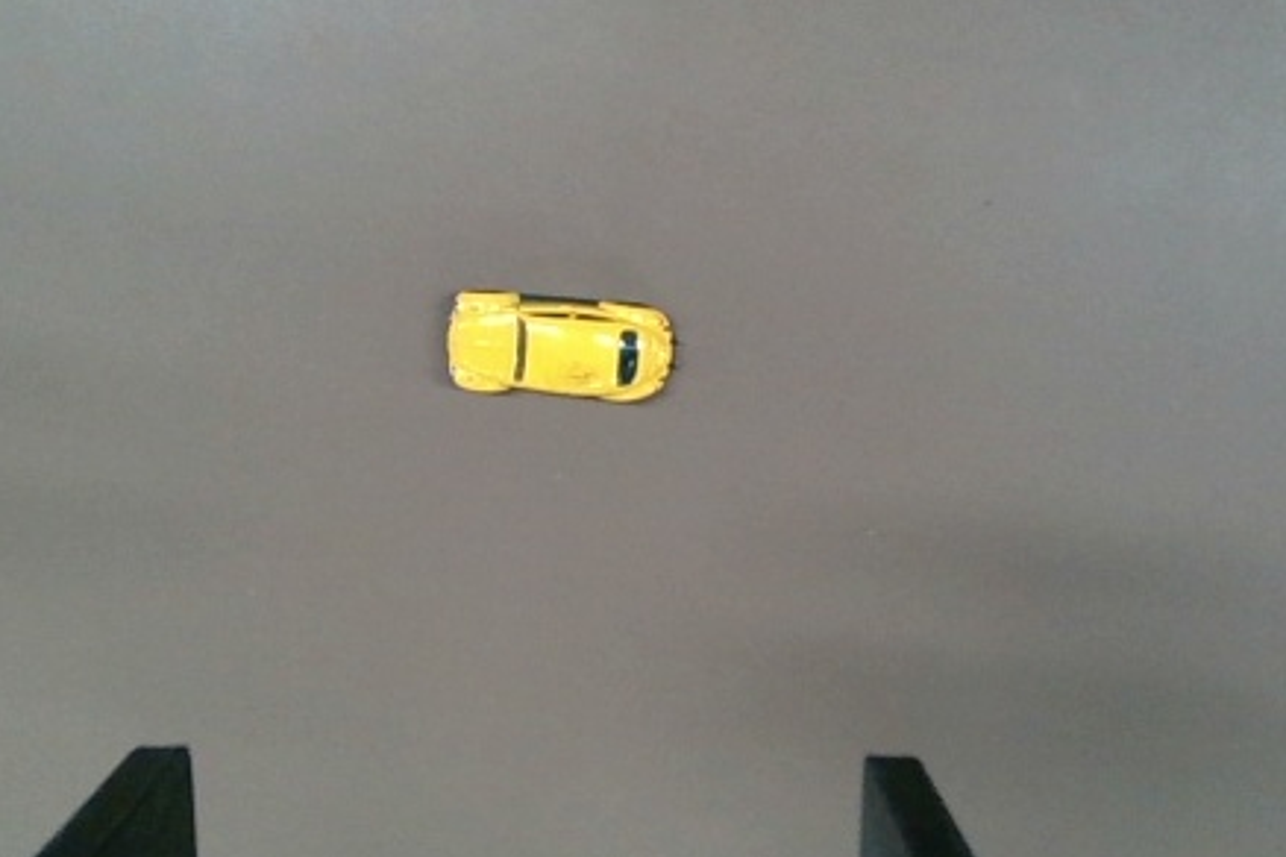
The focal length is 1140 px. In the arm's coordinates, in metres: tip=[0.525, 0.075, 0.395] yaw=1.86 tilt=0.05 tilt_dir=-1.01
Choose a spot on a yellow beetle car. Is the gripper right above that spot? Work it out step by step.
Yellow beetle car: pixel (588, 347)
Going straight down, the gripper lands at: (616, 391)
Error right in the image: about -0.012 m
Error up in the image: about 0.022 m
Image right, in the arm's axes = (cos(yaw), sin(yaw)) = (cos(1.86), sin(1.86)) = (-0.285, 0.958)
Image up, in the arm's axes = (-sin(yaw), cos(yaw)) = (-0.958, -0.285)
Move = error right * image right + error up * image up = -0.012 * (-0.285, 0.958) + 0.022 * (-0.958, -0.285) = (-0.018, -0.018) m
New position = tip + move = (0.525, 0.075) + (-0.018, -0.018) = (0.507, 0.057) m
Distance to move = sqrt((-0.018)^2 + (-0.018)^2) = 0.025 m
Lined up (within 0.02 m)? 0.025 >= 0.02, so no
